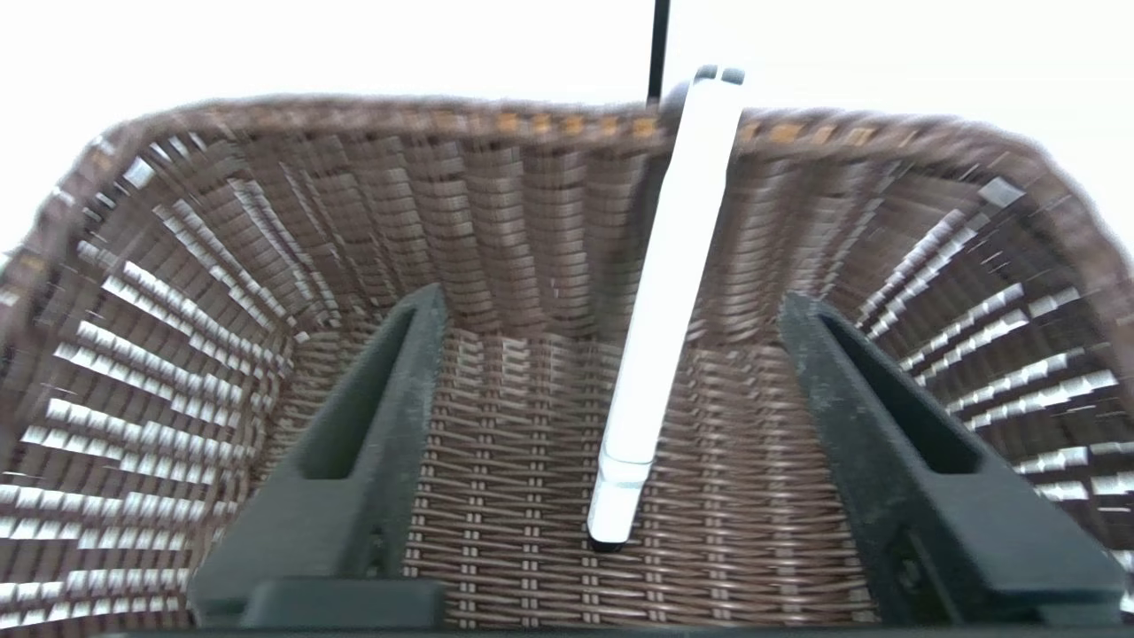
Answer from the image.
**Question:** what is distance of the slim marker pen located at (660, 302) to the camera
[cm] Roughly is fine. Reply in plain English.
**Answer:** Seen from the camera, the slim marker pen located at (660, 302) lies at a depth of 16 centimetres.

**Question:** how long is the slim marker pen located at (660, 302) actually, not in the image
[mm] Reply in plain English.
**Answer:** Measured along its longest side, the slim marker pen located at (660, 302) is about 155 millimetres.

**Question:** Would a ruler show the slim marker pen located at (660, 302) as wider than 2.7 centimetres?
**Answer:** nope

